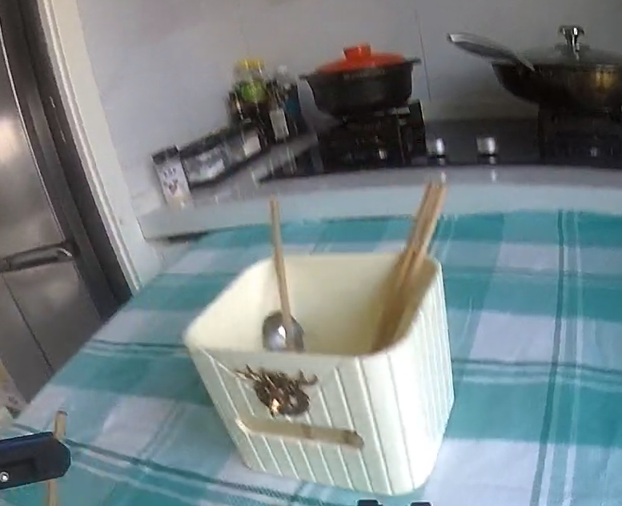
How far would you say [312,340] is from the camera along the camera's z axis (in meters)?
0.42

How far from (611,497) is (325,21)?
1.26 m

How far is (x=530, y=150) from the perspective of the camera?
79.5 centimetres

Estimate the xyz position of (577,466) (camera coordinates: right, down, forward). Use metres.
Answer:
(0.184, 0.142, 0.281)

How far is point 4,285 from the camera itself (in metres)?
1.28

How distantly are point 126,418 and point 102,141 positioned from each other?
61.4 centimetres

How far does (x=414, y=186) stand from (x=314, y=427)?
49.4 cm

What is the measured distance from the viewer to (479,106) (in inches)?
45.71

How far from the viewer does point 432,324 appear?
1.020 ft

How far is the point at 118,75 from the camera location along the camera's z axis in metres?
0.92

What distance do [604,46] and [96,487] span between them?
4.151 feet

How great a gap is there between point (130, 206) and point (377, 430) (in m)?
0.82

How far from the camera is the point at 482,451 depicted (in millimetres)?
320

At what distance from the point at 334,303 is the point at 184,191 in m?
0.68

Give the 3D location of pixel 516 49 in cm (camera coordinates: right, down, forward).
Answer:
(46.2, -52.6, 105.9)

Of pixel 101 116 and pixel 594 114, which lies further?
pixel 101 116

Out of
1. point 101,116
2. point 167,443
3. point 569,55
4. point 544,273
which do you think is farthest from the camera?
point 101,116

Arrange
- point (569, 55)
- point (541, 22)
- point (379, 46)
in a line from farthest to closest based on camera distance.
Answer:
1. point (379, 46)
2. point (541, 22)
3. point (569, 55)

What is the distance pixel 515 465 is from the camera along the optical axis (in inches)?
11.76

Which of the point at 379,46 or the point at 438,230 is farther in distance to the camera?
the point at 379,46

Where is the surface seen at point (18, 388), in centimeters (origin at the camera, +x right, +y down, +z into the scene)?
(-116.7, 43.7, 164.0)

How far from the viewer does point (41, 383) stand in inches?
58.28

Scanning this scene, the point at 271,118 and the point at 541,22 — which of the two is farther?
the point at 271,118
